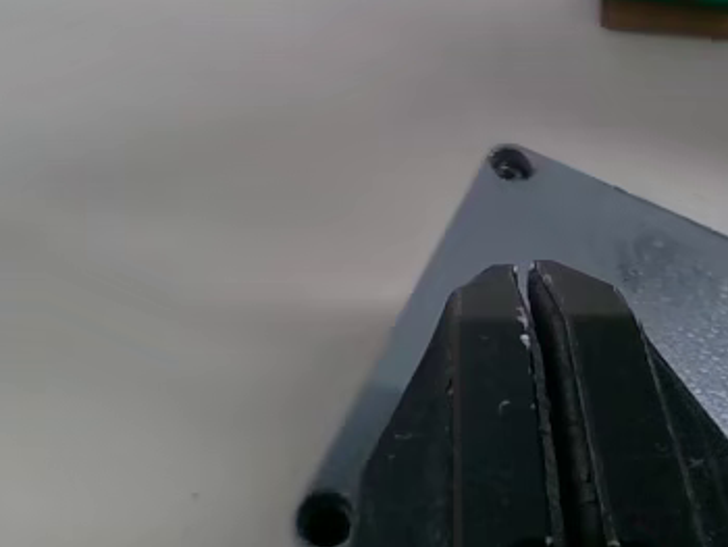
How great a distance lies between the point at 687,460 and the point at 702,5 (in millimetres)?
201

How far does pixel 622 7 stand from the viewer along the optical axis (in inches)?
8.94

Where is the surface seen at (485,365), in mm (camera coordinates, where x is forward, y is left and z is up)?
(71, -11, -8)

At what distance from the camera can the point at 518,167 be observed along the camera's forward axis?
13.7cm

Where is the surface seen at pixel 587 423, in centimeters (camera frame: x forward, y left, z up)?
(6.4, -1.8, -1.2)

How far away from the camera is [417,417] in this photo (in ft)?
0.222

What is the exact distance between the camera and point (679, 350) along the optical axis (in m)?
0.121

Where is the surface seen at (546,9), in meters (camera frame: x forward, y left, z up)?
(0.229, -0.053, 0.076)

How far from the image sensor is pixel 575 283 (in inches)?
3.23

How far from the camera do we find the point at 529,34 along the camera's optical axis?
0.736 ft

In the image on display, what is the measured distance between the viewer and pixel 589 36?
22.5cm

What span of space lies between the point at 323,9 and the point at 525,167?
112mm

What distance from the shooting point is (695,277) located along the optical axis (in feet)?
0.417

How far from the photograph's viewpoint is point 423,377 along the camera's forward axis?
0.234ft
